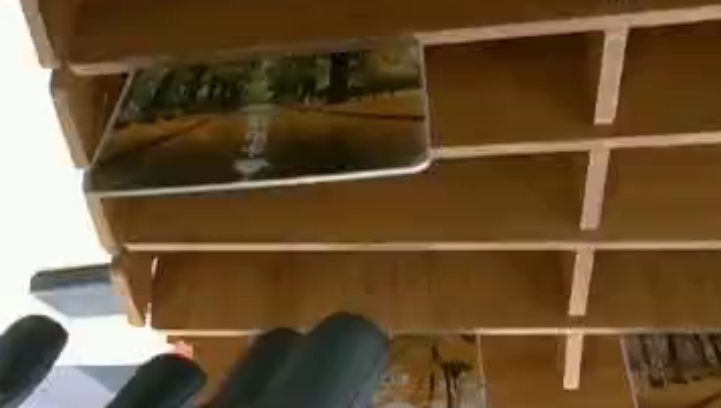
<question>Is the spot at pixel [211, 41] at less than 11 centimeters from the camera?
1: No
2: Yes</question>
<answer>1</answer>
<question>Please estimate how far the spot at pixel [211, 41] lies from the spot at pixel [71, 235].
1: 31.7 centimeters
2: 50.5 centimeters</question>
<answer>1</answer>
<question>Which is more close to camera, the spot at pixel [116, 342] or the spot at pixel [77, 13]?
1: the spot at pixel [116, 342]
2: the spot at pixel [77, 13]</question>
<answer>2</answer>
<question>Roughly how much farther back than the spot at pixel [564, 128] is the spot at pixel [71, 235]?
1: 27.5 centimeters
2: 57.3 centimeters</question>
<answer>1</answer>
